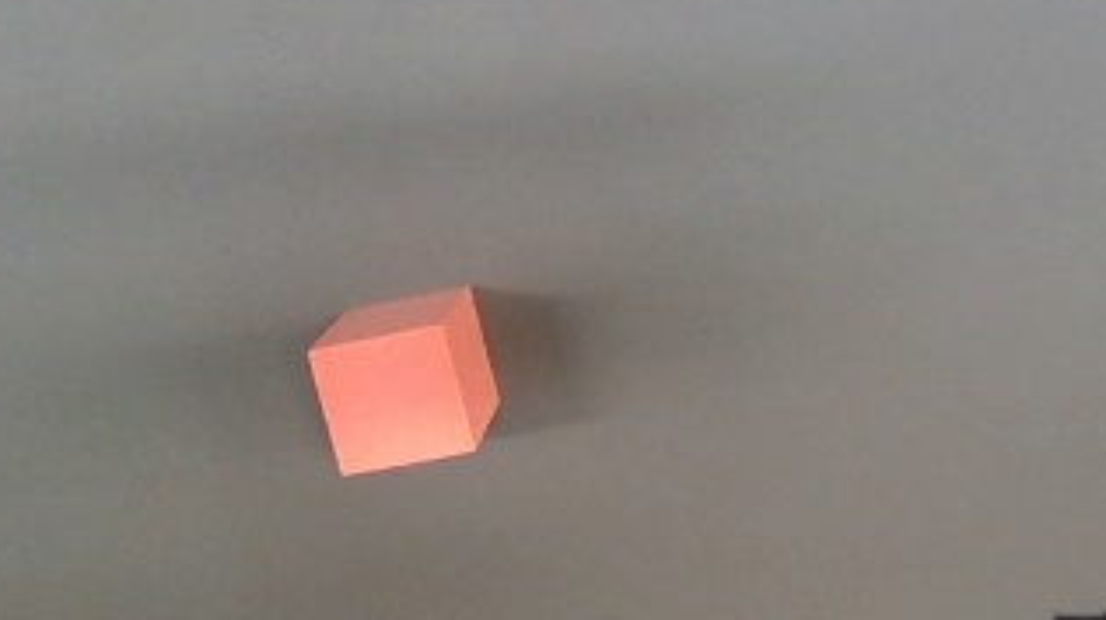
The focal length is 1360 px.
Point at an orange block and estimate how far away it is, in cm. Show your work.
Location: (404, 373)
Opposite edges: (320, 398), (488, 366)
Apparent size = sqrt((488 - 320)^2 + (398 - 366)^2) = 171 px
Real size ≈ 7.6 cm
Depth = focal length * real size / apparent size = 1360 * 7.6 / 171 = 60.4 cm
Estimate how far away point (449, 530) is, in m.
0.687
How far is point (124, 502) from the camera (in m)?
0.687
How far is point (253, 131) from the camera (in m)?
0.647
